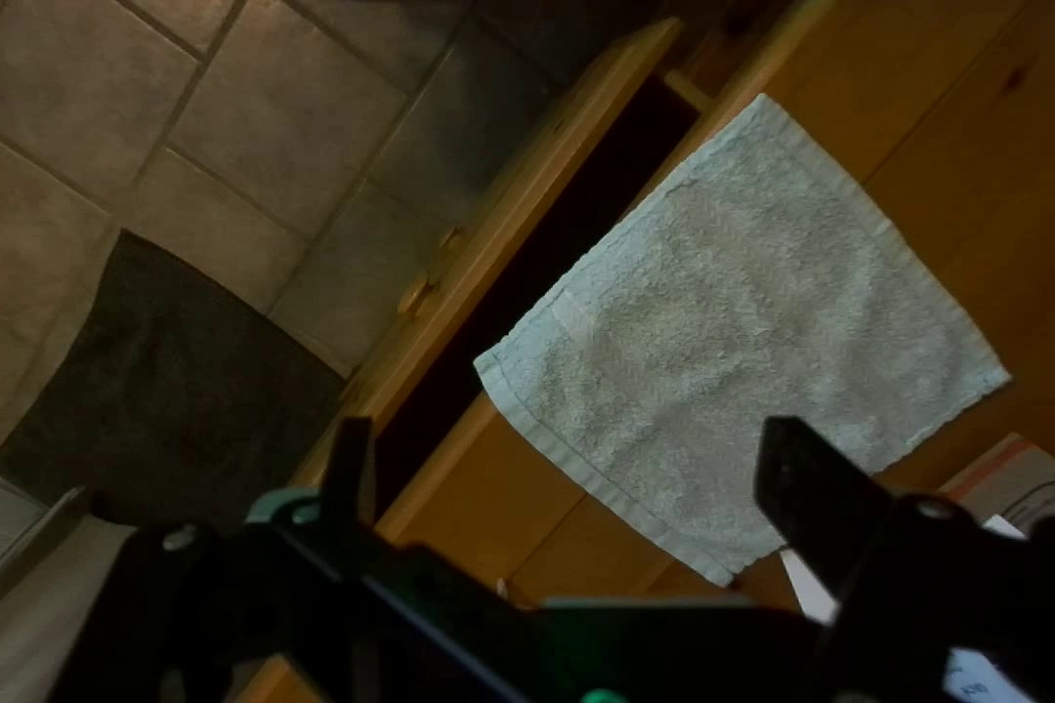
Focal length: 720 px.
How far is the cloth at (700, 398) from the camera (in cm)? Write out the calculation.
Real size ≈ 23.1 cm
Opposite edges: (592, 494), (894, 228)
Apparent size = sqrt((894 - 592)^2 + (494 - 228)^2) = 402 px
Distance from the camera = focal length * real size / apparent size = 720 * 23.1 / 402 = 41.4 cm
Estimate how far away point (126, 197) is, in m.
1.28
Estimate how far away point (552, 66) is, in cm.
120.2
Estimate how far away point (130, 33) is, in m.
1.20
